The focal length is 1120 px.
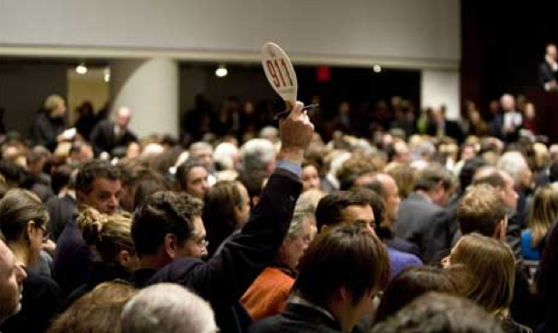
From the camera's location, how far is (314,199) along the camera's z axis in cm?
638

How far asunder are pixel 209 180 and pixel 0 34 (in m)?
8.67

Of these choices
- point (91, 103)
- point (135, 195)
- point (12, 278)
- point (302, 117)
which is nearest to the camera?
point (12, 278)

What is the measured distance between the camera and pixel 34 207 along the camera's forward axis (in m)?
5.27

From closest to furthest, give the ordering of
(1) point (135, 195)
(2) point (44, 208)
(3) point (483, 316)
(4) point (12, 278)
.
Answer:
(3) point (483, 316) < (4) point (12, 278) < (2) point (44, 208) < (1) point (135, 195)

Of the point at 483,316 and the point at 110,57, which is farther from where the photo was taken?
the point at 110,57

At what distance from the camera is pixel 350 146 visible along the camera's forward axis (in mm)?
14008

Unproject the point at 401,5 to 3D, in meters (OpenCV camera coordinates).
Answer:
(2.38, -3.12, 21.80)

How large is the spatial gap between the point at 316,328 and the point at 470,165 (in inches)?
274

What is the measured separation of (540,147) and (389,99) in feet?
46.3

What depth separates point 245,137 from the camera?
18578 millimetres

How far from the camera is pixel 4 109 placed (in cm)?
2134

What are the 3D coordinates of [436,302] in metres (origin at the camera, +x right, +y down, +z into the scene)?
(0.31, 0.27, 2.21)

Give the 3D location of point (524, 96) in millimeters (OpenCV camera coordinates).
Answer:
(4953, -1419, 22688)

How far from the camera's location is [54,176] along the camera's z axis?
29.3ft

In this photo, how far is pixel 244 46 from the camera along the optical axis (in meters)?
19.6

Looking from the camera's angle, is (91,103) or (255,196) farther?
(91,103)

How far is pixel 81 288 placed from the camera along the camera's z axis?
516 centimetres

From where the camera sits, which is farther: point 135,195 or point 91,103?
point 91,103

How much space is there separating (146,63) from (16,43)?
7.65ft

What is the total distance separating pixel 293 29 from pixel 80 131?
166 inches

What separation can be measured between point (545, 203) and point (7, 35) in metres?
11.6

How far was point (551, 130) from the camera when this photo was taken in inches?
862
